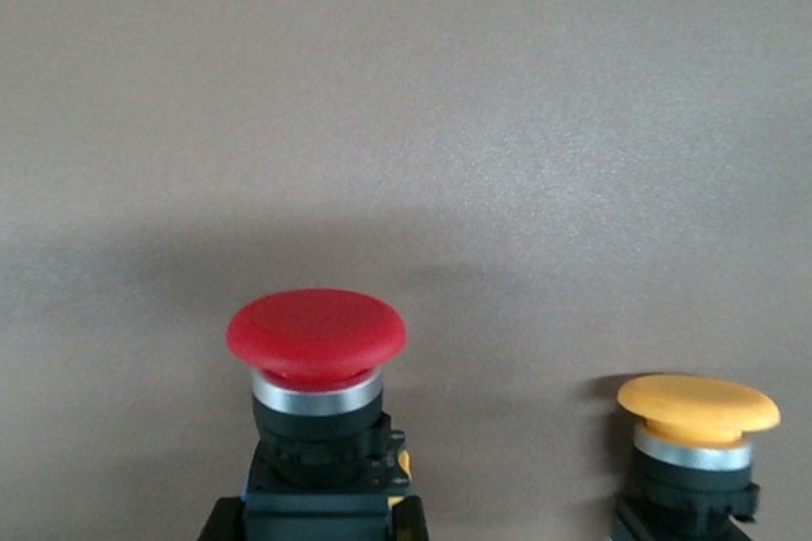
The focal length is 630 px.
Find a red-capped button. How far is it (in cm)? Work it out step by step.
Pixel: (317, 339)
Edges: (226, 339), (404, 339)
Size in pixels = 404 - 226 = 178 px
Real size ≈ 4.1 cm
Depth = focal length * real size / size in pixels = 630 * 4.1 / 178 = 14.5 cm
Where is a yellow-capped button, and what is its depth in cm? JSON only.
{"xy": [698, 412], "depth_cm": 16.1}
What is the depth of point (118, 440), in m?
0.20
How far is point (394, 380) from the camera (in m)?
0.19
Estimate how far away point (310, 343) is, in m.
0.14
